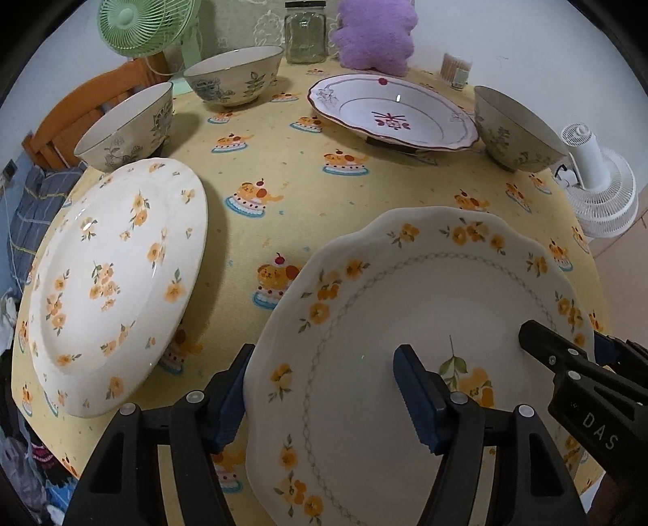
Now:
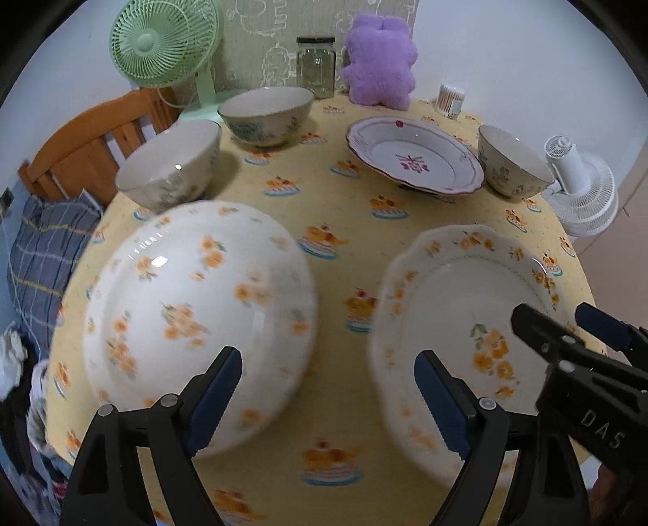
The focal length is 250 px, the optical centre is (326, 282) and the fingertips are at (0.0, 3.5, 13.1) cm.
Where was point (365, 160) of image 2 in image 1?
[323, 111]
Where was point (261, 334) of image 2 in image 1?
[151, 296]
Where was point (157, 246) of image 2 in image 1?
[97, 205]
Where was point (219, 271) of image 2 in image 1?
[141, 229]
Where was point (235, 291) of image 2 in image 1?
[149, 251]
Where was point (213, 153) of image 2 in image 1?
[158, 111]
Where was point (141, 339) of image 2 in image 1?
[72, 297]
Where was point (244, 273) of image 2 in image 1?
[159, 231]
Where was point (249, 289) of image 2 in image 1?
[158, 247]
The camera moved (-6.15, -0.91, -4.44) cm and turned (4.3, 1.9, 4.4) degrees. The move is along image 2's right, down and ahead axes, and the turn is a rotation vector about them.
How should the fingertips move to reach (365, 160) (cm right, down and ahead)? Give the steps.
In image 1: (323, 111)
Lens distortion: too large to triangulate
Estimated depth ~ 23.2 cm
Right of the camera ~ 4.0 cm
Down from the camera ~ -12.5 cm
Offset = (right, down, depth) - fingertips = (4.0, -12.5, 23.2) - (0.0, 3.5, 13.1) = (4.0, -16.0, 10.1) cm
Between the fingers? no
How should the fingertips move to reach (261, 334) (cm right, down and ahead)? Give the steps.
In image 1: (151, 296)
Lens distortion: too large to triangulate
Estimated depth ~ 15.9 cm
Right of the camera ~ -4.3 cm
Down from the camera ~ 3.4 cm
Offset = (right, down, depth) - fingertips = (-4.3, 3.4, 15.9) - (0.0, 3.5, 13.1) = (-4.3, -0.1, 2.8) cm
Between the fingers? no
